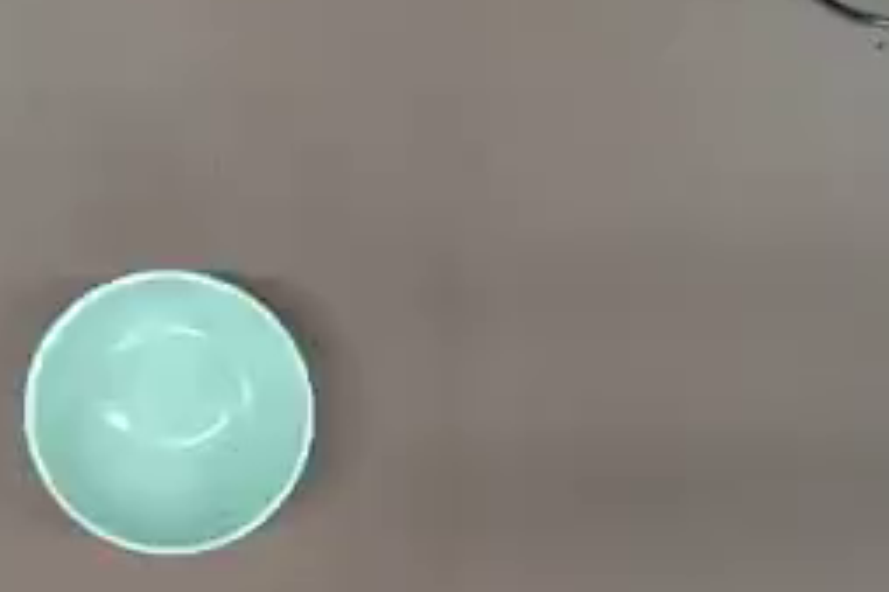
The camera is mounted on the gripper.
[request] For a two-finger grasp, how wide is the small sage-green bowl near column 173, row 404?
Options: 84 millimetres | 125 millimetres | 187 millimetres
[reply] 125 millimetres
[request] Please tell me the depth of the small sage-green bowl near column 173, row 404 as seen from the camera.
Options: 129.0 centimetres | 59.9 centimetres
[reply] 59.9 centimetres
